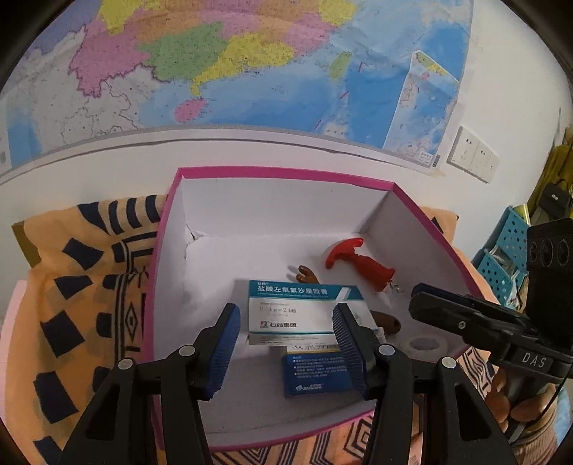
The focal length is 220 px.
Operator: So which is further, point (x=455, y=135) or point (x=215, y=403)?
A) point (x=455, y=135)
B) point (x=215, y=403)
Robot: A)
Operator: I need to know: is point (x=119, y=353) over 30 centimetres from the camera?
A) No
B) Yes
Robot: A)
Operator: what is distance of point (x=417, y=251) to the camera
A) 25.8 centimetres
B) 48.2 centimetres
C) 7.4 centimetres
D) 13.9 centimetres
Robot: A)
Operator: Range to point (x=186, y=204)?
A) 23.6 centimetres
B) 16.0 centimetres
Robot: A)
Operator: How far is point (x=186, y=204) to point (x=292, y=123)?
A) 55.7 centimetres
B) 30.1 centimetres
C) 16.2 centimetres
Robot: C)
Operator: Depth of point (x=123, y=231) from the viewer?
A) 8.6 centimetres
B) 14.3 centimetres
C) 39.3 centimetres
D) 23.7 centimetres
Robot: D)
Operator: Would you say point (x=292, y=123) sits under 31 centimetres away from the camera?
A) Yes
B) No
Robot: A)
